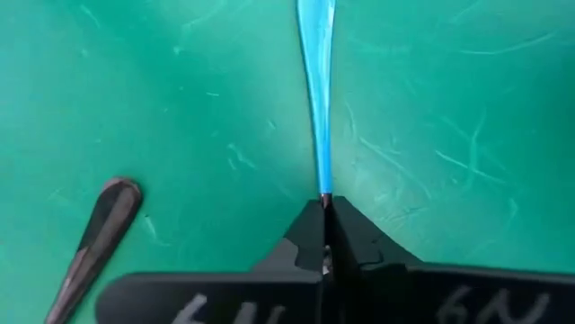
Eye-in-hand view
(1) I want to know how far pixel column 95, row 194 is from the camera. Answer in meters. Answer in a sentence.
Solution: Measured from the camera, pixel column 95, row 194 is 0.107 meters away.
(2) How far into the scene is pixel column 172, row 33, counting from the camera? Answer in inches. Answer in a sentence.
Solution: Pixel column 172, row 33 lies at roughly 4.4 inches from the camera.
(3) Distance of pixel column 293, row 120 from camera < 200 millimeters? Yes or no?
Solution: yes
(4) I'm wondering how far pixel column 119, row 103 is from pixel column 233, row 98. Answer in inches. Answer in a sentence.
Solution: The vector from pixel column 233, row 98 to pixel column 119, row 103 has a length of 1.7 inches.
